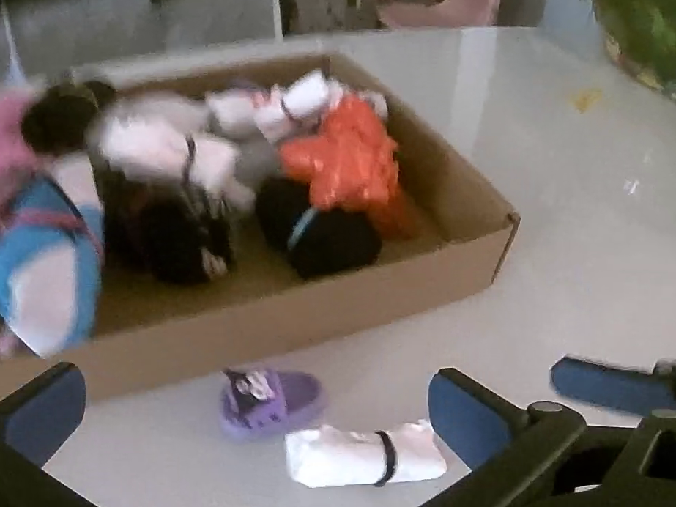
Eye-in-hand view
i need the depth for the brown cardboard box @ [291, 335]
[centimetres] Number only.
24.5
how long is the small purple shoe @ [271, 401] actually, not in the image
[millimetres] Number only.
45
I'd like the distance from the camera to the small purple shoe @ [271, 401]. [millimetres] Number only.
214
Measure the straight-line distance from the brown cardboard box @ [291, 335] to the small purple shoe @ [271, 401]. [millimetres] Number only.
39
